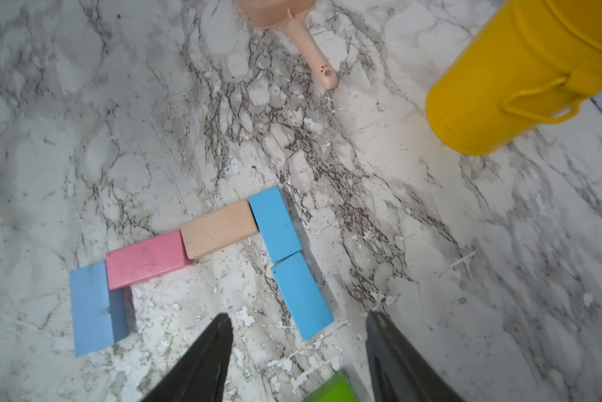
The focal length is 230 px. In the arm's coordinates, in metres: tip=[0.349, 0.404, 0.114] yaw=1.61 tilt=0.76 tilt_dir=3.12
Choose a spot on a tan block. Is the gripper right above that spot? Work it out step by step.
Tan block: at (226, 225)
Spot straight below the gripper: (288, 301)
Offset right in the picture: about -0.054 m
Offset up in the picture: about 0.057 m
Picture right, in the arm's axes = (cos(yaw), sin(yaw)) = (cos(1.61), sin(1.61)) = (-0.039, 0.999)
Picture up, in the arm's axes = (-sin(yaw), cos(yaw)) = (-0.999, -0.039)
Move = offset right * picture right + offset up * picture up = -0.054 * (-0.039, 0.999) + 0.057 * (-0.999, -0.039) = (-0.055, -0.056) m
Goal = tip + move = (0.349, 0.404) + (-0.055, -0.056) = (0.294, 0.348) m
Distance to move = sqrt((-0.055)^2 + (-0.056)^2) = 0.078 m
Lined up (within 0.02 m)? 0.078 >= 0.02, so no
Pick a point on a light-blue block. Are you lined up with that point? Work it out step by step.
Light-blue block: at (311, 314)
Spot straight below the gripper: (288, 301)
Offset right in the picture: about 0.019 m
Offset up in the picture: about -0.009 m
Picture right, in the arm's axes = (cos(yaw), sin(yaw)) = (cos(1.61), sin(1.61)) = (-0.039, 0.999)
Picture up, in the arm's axes = (-sin(yaw), cos(yaw)) = (-0.999, -0.039)
Move = offset right * picture right + offset up * picture up = 0.019 * (-0.039, 0.999) + (-0.009) * (-0.999, -0.039) = (0.008, 0.019) m
Goal = tip + move = (0.349, 0.404) + (0.008, 0.019) = (0.357, 0.423) m
Distance to move = sqrt(0.008^2 + 0.019^2) = 0.021 m
Lined up (within 0.02 m)? 0.021 >= 0.02, so no
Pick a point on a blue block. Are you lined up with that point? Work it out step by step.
Blue block: at (271, 215)
Spot straight below the gripper: (288, 301)
Offset right in the picture: about -0.016 m
Offset up in the picture: about 0.066 m
Picture right, in the arm's axes = (cos(yaw), sin(yaw)) = (cos(1.61), sin(1.61)) = (-0.039, 0.999)
Picture up, in the arm's axes = (-sin(yaw), cos(yaw)) = (-0.999, -0.039)
Move = offset right * picture right + offset up * picture up = -0.016 * (-0.039, 0.999) + 0.066 * (-0.999, -0.039) = (-0.065, -0.019) m
Goal = tip + move = (0.349, 0.404) + (-0.065, -0.019) = (0.284, 0.385) m
Distance to move = sqrt((-0.065)^2 + (-0.019)^2) = 0.068 m
Lined up (within 0.02 m)? 0.068 >= 0.02, so no
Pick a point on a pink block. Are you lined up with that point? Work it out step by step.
Pink block: at (153, 257)
Spot straight below the gripper: (288, 301)
Offset right in the picture: about -0.112 m
Offset up in the picture: about 0.031 m
Picture right, in the arm's axes = (cos(yaw), sin(yaw)) = (cos(1.61), sin(1.61)) = (-0.039, 0.999)
Picture up, in the arm's axes = (-sin(yaw), cos(yaw)) = (-0.999, -0.039)
Move = offset right * picture right + offset up * picture up = -0.112 * (-0.039, 0.999) + 0.031 * (-0.999, -0.039) = (-0.027, -0.113) m
Goal = tip + move = (0.349, 0.404) + (-0.027, -0.113) = (0.322, 0.291) m
Distance to move = sqrt((-0.027)^2 + (-0.113)^2) = 0.116 m
Lined up (within 0.02 m)? 0.116 >= 0.02, so no
